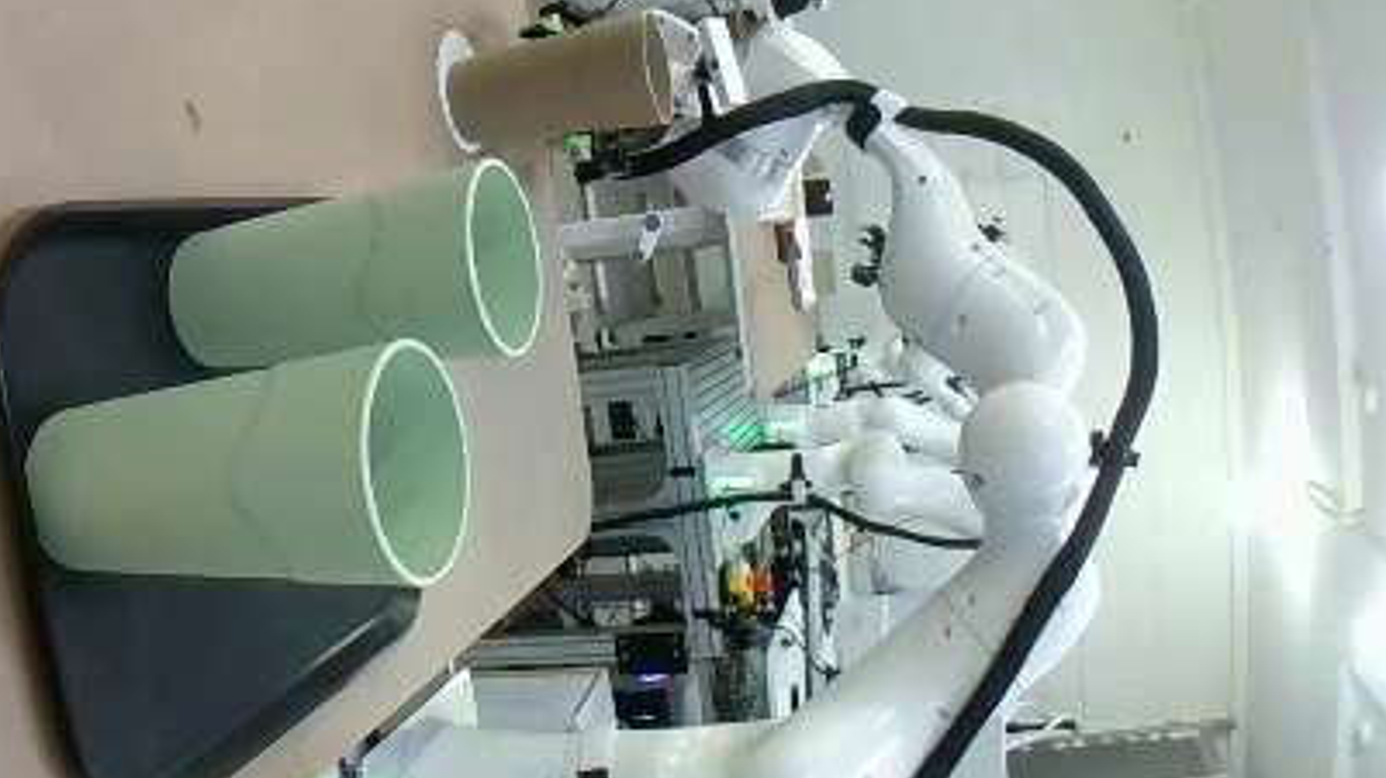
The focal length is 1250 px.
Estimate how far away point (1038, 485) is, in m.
0.95
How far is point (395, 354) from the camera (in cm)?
45.1
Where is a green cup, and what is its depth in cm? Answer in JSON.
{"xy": [430, 261], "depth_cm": 51.8}
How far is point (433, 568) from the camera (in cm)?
44.8
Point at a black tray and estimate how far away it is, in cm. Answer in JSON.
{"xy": [184, 675], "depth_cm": 56.7}
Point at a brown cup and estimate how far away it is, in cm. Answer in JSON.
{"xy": [599, 77], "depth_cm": 92.1}
